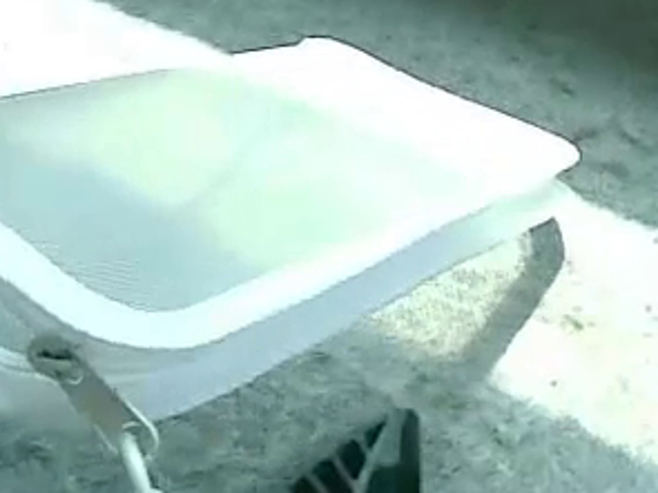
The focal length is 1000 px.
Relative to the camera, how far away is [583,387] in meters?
0.30

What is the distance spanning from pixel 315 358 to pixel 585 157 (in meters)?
0.14

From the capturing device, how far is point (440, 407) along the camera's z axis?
0.981 ft

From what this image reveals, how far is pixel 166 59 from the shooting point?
41.8 centimetres

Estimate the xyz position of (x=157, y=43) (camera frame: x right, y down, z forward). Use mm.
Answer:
(-68, -82, 425)

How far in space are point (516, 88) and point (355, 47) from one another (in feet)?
0.23

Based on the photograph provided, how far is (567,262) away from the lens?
0.34 m

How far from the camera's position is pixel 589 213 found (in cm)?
35.6

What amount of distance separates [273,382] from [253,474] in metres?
0.03

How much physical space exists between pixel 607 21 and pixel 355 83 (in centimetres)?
12.9

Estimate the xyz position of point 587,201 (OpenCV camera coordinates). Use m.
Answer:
(0.094, -0.016, 0.359)

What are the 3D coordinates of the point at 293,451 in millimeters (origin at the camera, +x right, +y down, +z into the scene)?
(-10, 58, 289)

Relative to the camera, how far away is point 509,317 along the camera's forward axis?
322 millimetres

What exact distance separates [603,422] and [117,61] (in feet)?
0.79

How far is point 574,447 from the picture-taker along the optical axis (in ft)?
0.95

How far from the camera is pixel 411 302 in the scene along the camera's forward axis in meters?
0.33

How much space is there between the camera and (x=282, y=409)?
300 millimetres

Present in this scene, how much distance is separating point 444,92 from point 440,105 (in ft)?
0.05
